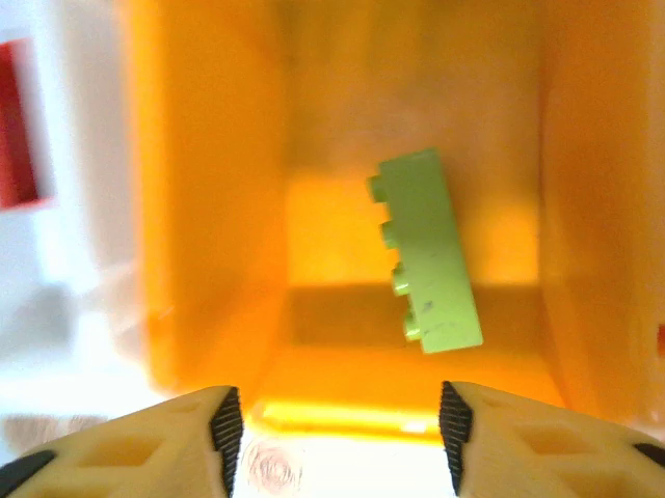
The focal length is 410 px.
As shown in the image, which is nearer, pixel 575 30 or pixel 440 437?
pixel 575 30

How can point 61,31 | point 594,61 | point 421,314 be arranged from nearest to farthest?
1. point 594,61
2. point 421,314
3. point 61,31

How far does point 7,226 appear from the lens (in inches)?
8.32

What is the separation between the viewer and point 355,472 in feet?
0.586

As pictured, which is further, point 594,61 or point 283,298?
point 283,298

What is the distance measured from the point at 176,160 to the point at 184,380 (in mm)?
57

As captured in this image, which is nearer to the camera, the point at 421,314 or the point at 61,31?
the point at 421,314

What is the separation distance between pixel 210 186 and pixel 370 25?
9.2cm

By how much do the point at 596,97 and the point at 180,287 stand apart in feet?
0.370

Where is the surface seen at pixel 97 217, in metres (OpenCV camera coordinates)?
(-0.116, -0.015, 0.196)

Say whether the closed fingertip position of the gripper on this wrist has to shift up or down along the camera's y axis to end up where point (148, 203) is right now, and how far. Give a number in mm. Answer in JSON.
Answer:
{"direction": "up", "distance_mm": 47}

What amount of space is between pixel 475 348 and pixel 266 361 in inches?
3.16

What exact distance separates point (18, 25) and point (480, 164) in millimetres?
199

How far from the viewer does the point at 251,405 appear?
0.446 ft

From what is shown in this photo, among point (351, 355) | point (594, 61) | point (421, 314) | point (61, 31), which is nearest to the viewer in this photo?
point (594, 61)

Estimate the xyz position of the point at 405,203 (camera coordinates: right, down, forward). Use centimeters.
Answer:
(2.2, -1.4, 13.0)

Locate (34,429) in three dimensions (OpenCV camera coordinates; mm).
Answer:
(-166, 99, 221)

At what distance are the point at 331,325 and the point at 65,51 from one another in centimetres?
17.9

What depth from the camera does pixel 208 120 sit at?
11.4 cm

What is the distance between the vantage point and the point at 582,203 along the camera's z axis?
10.7 cm

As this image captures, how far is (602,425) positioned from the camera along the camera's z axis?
68mm

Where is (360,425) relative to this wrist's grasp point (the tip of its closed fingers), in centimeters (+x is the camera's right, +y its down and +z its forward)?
(0.7, 2.3, 3.9)

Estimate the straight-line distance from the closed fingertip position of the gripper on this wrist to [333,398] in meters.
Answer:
0.045

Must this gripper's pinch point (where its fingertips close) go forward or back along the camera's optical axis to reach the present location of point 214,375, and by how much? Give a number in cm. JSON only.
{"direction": "forward", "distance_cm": 2.6}

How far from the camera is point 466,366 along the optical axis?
15.2 centimetres

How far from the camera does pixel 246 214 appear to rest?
13.8cm

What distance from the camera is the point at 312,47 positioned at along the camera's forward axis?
161mm
